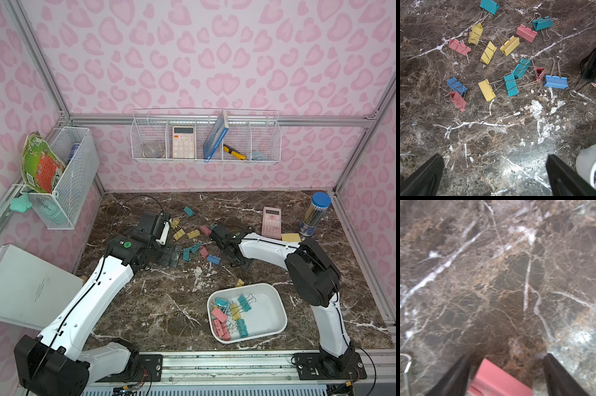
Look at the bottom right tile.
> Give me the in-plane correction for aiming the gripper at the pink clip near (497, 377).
Left 0.7 centimeters; down 0.4 centimeters.
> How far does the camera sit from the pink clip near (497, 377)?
~8.7 centimeters.
